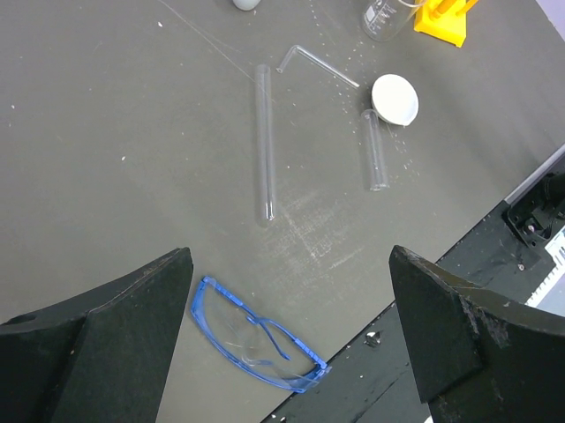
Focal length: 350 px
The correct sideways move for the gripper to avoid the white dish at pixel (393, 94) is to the left.
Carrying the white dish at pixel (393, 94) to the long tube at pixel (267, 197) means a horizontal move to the left in the frame.
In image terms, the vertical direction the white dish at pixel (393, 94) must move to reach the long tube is down.
